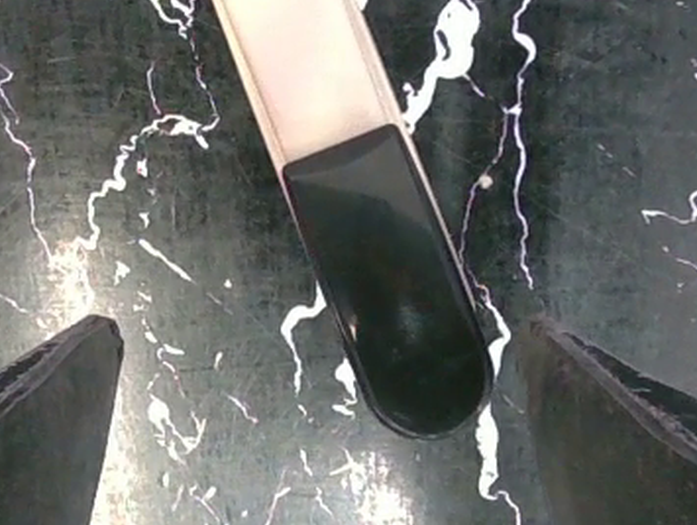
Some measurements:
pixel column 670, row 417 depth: 95 millimetres
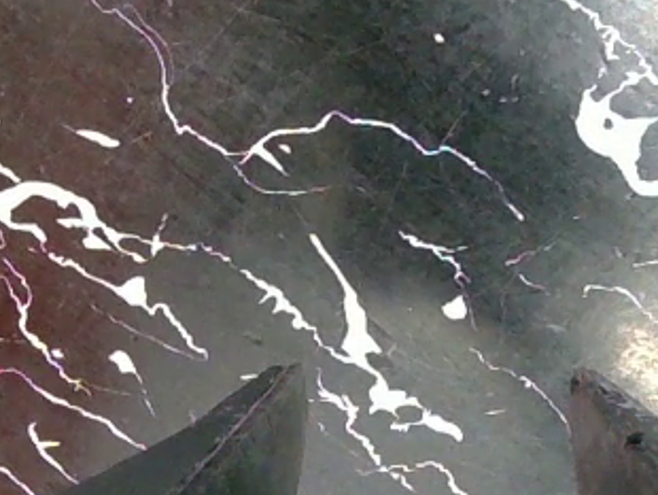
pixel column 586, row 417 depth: 132 millimetres
